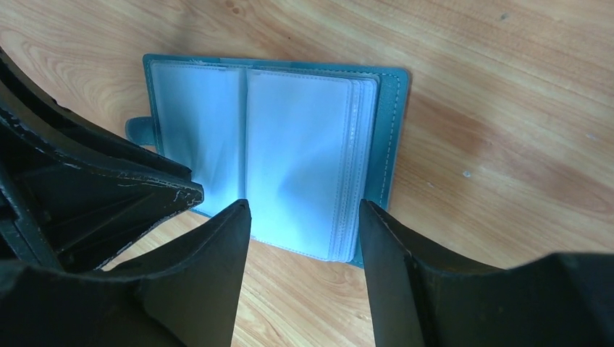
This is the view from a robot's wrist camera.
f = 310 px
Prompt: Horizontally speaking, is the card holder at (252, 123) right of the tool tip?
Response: no

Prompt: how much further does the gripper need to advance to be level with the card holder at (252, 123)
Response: about 4.6 cm

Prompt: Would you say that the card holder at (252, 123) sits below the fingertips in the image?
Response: no

